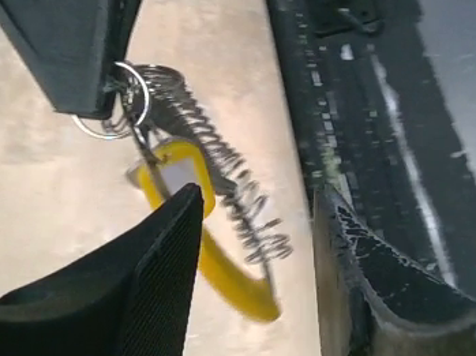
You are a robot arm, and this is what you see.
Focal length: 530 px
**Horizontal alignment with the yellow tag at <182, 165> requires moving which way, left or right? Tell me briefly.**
The answer is left.

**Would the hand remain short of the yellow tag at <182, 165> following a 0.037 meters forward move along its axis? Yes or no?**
no

